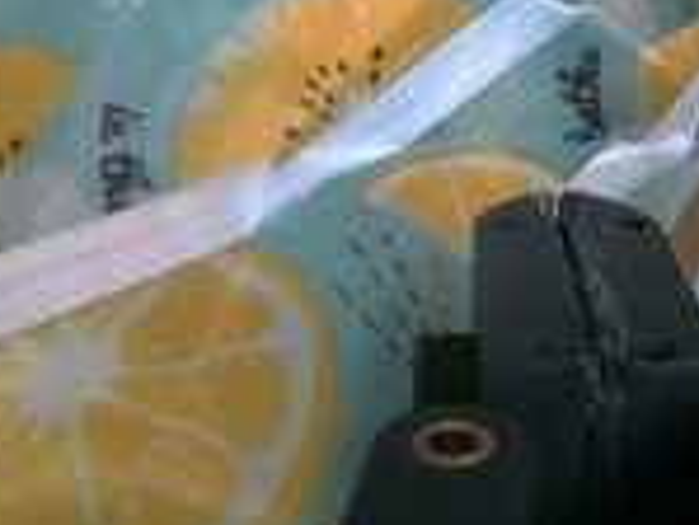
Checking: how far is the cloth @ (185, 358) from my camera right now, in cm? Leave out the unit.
10
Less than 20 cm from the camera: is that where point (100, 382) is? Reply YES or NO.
YES
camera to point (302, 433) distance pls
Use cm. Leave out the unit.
10
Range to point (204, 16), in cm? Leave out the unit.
13
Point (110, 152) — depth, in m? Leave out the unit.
0.13
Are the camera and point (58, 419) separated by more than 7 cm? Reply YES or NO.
YES
